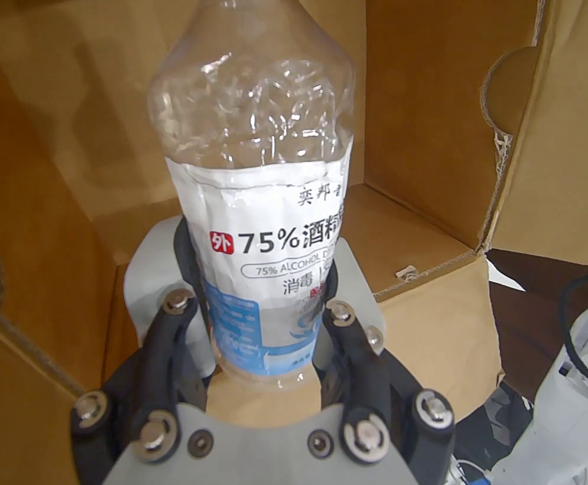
distance from camera to the spot at column 189, row 367: 8.3 cm
point-to-point distance the spot at column 498, row 329–the spot at column 189, row 367: 77.2 cm
camera depth of the spot at column 543, row 121: 16.5 cm
